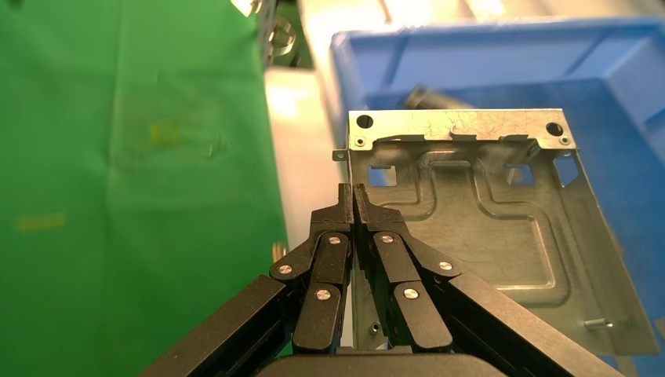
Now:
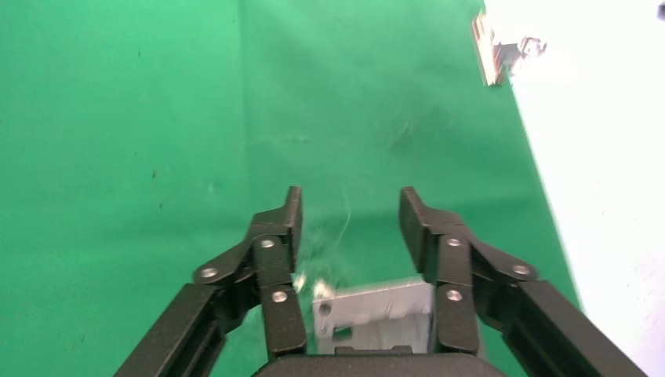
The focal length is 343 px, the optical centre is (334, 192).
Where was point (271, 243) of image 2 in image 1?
on the gripper
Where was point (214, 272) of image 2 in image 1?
on the gripper
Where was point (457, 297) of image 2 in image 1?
on the gripper
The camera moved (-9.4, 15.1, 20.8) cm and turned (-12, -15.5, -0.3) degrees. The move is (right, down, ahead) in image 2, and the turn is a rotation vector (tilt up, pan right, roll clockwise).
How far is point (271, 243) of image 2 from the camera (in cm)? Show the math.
Match in image 1: it moves with the camera, so can't triangulate
Estimated depth ≈ 11.5 cm
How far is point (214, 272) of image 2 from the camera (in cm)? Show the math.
Match in image 1: it moves with the camera, so can't triangulate
Estimated depth ≈ 10.6 cm
